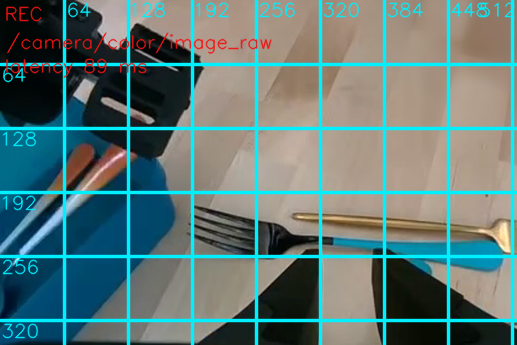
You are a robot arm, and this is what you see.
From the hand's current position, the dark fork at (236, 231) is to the left.
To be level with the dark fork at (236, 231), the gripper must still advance 14.1 cm.
